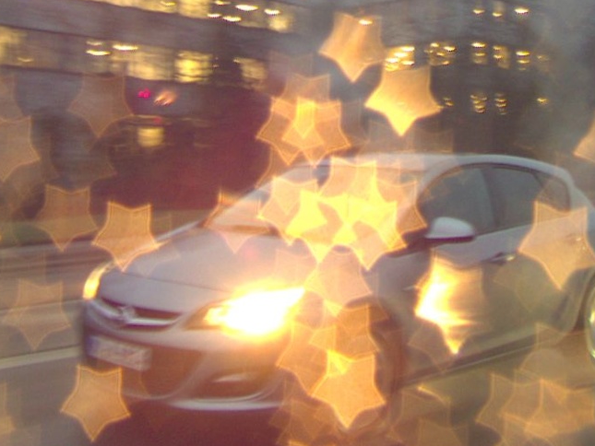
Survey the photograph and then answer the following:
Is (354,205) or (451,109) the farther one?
(451,109)

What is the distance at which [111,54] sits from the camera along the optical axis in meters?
25.9

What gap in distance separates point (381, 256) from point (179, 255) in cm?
117

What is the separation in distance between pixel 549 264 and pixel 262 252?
2137 mm

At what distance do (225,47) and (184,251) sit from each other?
27508mm

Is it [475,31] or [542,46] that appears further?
[542,46]

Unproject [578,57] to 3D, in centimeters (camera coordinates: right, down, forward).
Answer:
(1174, -680, 4035)

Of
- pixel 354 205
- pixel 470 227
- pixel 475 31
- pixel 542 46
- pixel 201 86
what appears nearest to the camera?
pixel 470 227

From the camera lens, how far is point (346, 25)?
114 feet

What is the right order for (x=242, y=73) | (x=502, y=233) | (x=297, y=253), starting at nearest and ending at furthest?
(x=297, y=253) → (x=502, y=233) → (x=242, y=73)

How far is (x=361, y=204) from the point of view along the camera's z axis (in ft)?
23.4

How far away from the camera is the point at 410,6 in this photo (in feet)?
109

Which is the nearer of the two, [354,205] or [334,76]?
[354,205]

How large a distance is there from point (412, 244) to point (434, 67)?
2847 cm

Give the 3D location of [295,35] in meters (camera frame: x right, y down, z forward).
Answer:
(-0.08, -5.45, 27.52)

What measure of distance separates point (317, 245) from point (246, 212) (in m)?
1.18

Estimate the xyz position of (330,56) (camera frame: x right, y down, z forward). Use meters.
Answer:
(1.14, -5.66, 32.43)

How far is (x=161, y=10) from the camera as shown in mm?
25320

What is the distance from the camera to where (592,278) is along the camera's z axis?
6658mm

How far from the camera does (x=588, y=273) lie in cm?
666

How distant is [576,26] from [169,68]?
19.9 meters

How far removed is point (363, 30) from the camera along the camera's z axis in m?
34.6

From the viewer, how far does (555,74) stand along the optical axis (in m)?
42.8
